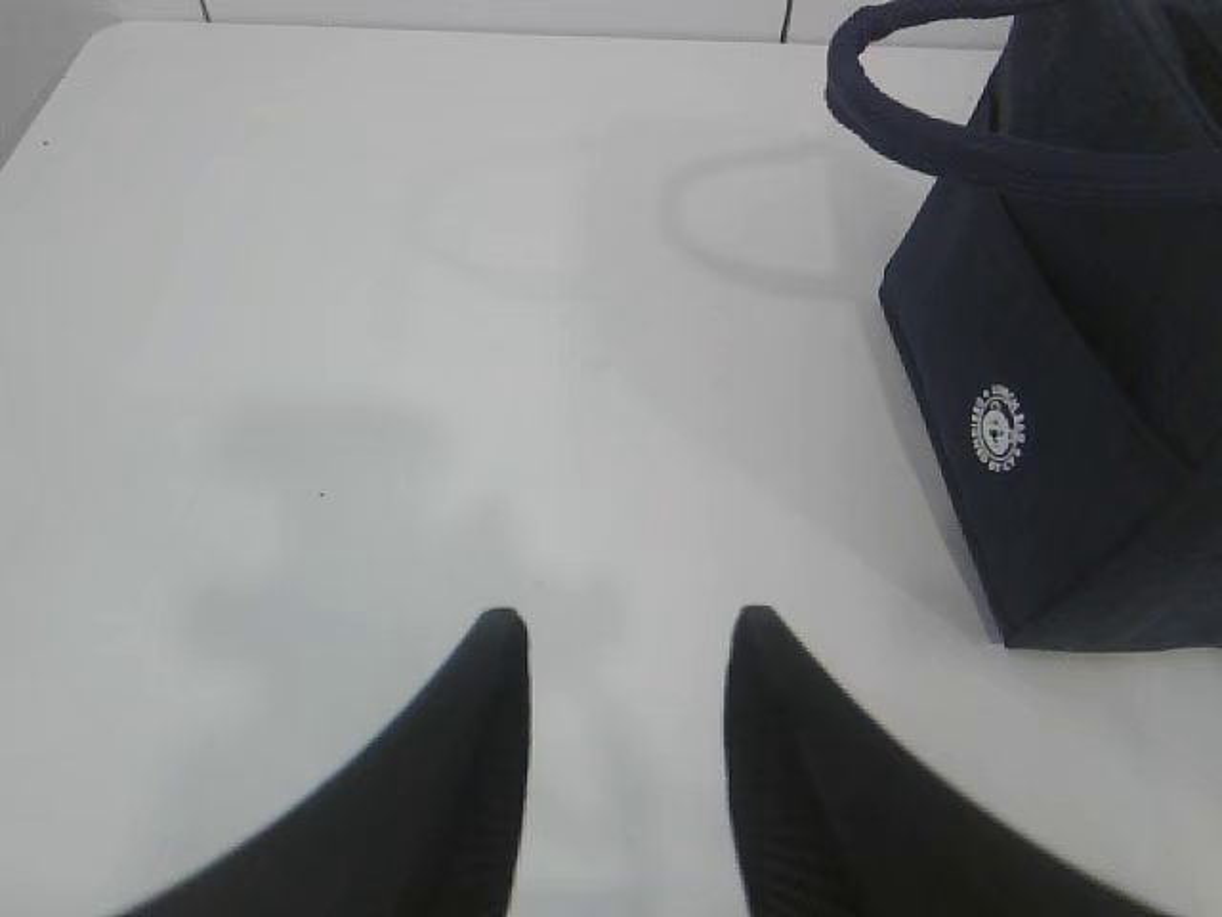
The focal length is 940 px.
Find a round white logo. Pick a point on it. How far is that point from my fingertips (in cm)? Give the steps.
Where the fingertips would meet: pixel (628, 674), depth: about 12.0 cm
Round white logo: pixel (1003, 426), depth: about 27.7 cm
Forward = object depth - fingertip depth = 27.7 - 12.0 = 15.7 cm
Right of the fingertips: about 11.3 cm
Down from the fingertips: about -3.2 cm
Straight-line distance = sqrt(forward^2 + right^2 + down^2) = sqrt(15.7^2 + 11.3^2 + (-3.2)^2) = 19.6 cm
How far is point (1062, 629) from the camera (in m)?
0.262
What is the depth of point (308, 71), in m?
0.480
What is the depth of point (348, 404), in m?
0.345
